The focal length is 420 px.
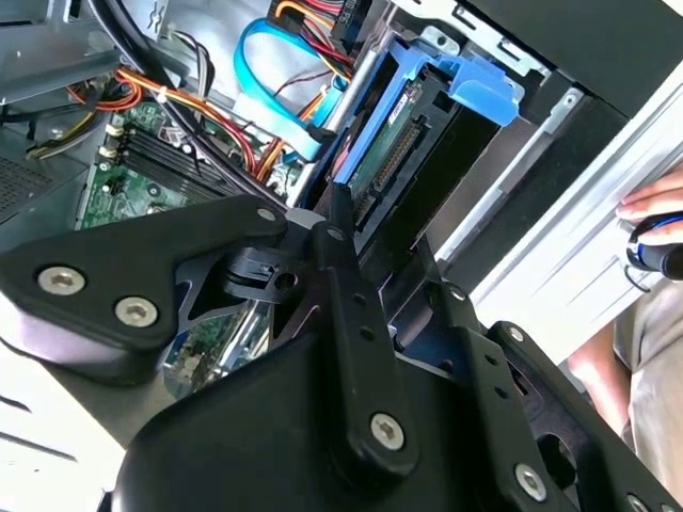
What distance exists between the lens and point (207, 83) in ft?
0.900

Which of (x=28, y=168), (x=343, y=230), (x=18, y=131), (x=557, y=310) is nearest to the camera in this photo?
(x=343, y=230)

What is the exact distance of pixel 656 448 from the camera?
46.6cm

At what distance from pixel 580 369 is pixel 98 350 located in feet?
2.049

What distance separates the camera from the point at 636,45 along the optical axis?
0.156m

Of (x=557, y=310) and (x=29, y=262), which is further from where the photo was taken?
(x=557, y=310)

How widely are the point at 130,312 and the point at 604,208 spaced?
0.418m

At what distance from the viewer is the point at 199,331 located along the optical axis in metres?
0.452

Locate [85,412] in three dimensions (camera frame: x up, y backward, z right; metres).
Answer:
(-0.023, -0.061, -0.037)

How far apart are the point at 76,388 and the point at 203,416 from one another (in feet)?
0.065

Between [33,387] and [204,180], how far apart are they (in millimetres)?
309

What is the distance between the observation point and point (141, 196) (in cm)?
37.0

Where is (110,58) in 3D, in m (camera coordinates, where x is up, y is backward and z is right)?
(0.133, -0.284, -0.157)

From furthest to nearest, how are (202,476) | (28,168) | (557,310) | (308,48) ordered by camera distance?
(557,310), (28,168), (308,48), (202,476)

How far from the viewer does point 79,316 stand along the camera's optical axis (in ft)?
0.204

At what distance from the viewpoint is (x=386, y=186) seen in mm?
141

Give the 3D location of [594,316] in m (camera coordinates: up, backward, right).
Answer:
(-0.066, -0.441, 0.268)

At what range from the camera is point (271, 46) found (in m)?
0.317

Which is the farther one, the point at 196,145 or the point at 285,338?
the point at 196,145

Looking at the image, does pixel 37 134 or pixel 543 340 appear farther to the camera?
pixel 543 340

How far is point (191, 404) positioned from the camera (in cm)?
6.2

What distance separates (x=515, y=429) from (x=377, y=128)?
0.356 feet
